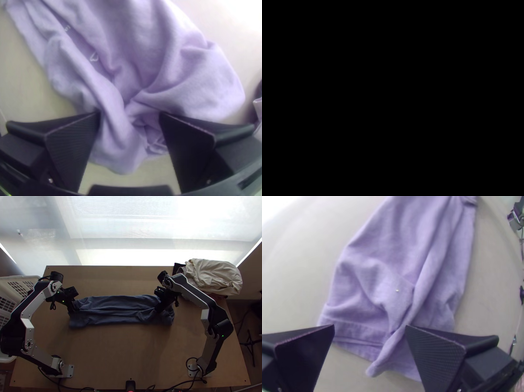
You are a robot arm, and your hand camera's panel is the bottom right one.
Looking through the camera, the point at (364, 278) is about 0.14 meters away.
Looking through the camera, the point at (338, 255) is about 0.16 meters away.
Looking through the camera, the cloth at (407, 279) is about 0.16 meters away.
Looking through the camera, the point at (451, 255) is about 0.19 meters away.
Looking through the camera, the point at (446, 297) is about 0.16 meters away.
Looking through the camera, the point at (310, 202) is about 0.16 meters away.
